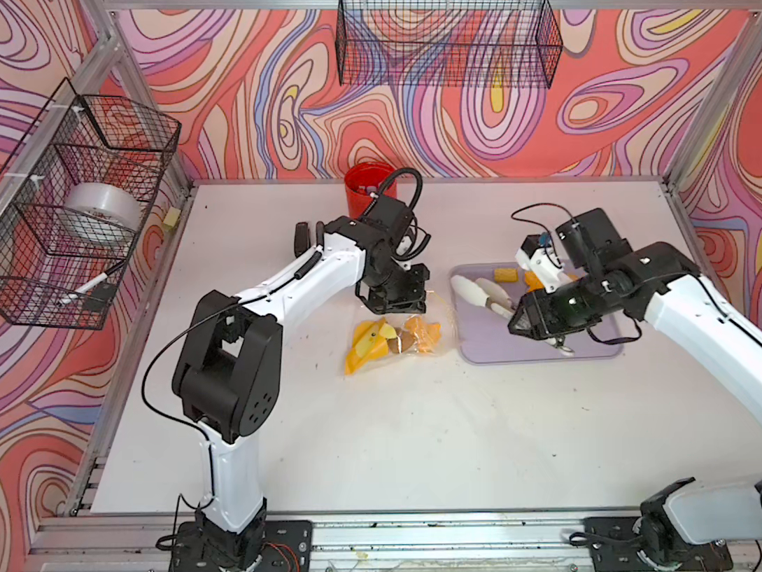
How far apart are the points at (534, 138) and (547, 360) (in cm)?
51.4
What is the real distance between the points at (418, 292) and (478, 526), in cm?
36.7
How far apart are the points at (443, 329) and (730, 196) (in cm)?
66.3
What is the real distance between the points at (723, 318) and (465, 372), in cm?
49.8
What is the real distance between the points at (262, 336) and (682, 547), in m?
0.578
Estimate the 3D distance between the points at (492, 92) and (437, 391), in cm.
62.4
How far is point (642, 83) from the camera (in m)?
1.078
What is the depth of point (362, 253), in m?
0.646
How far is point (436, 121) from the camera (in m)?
1.153
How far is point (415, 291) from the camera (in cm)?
79.8
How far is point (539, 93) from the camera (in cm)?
110.2
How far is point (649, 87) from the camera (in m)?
1.086
